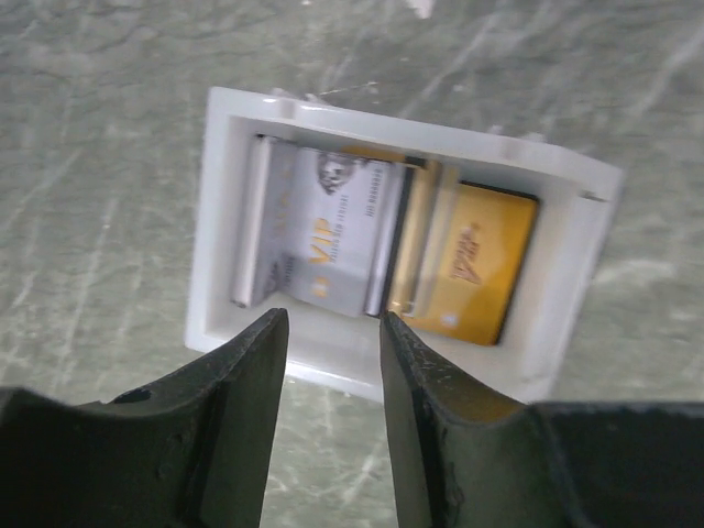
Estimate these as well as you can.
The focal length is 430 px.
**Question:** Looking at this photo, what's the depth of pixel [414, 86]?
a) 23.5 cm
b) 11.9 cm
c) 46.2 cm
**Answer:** a

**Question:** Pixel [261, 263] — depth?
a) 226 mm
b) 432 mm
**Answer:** a

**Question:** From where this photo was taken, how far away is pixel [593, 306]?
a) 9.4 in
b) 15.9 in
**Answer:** a

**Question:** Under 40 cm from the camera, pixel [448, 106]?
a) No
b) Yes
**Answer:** b

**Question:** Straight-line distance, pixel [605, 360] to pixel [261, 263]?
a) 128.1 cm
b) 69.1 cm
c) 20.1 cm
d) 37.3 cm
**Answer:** c

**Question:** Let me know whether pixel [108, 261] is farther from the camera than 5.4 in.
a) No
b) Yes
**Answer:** b

